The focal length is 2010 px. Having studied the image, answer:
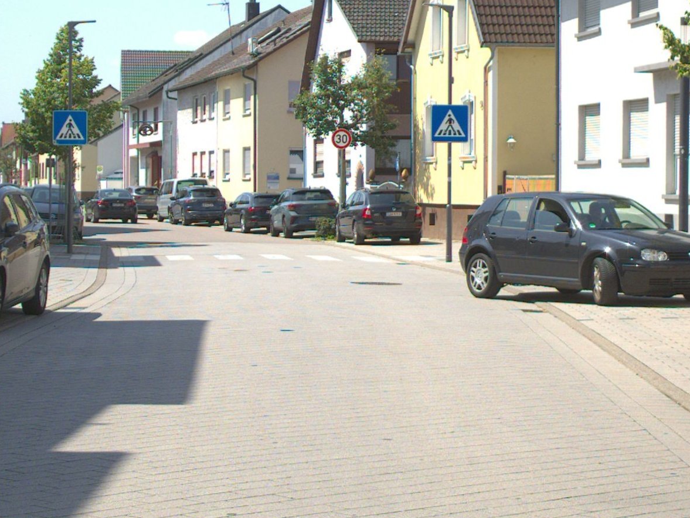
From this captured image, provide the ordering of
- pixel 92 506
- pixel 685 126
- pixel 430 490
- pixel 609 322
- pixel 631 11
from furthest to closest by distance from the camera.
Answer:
1. pixel 631 11
2. pixel 685 126
3. pixel 609 322
4. pixel 430 490
5. pixel 92 506

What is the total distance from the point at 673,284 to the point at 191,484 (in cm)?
1551

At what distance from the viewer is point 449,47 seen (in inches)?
2259

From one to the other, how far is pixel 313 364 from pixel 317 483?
22.4 ft

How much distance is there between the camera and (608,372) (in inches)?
676

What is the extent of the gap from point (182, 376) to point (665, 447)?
4.79 metres

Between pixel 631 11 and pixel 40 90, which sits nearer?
pixel 631 11

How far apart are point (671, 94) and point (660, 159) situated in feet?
5.93

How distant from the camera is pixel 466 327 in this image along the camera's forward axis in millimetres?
21725

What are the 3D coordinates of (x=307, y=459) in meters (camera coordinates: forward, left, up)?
(11.16, 0.21, -1.10)

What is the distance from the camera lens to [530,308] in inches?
1016

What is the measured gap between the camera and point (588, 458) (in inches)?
452

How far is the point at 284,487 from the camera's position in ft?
33.2

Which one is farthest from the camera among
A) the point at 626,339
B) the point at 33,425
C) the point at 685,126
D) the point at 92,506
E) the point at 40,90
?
the point at 40,90

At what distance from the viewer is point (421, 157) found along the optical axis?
67323 mm

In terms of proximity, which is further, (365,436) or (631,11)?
(631,11)

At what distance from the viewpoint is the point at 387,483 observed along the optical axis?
10369 millimetres

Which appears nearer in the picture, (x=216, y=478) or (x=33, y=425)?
(x=216, y=478)

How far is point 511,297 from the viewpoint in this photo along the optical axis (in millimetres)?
27977

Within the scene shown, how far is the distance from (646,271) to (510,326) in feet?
11.7

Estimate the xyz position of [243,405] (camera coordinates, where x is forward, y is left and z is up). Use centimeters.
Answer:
(1376, 70, -100)

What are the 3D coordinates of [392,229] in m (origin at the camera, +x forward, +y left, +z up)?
(51.90, -1.23, 0.77)

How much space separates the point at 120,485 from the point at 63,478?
0.50 meters
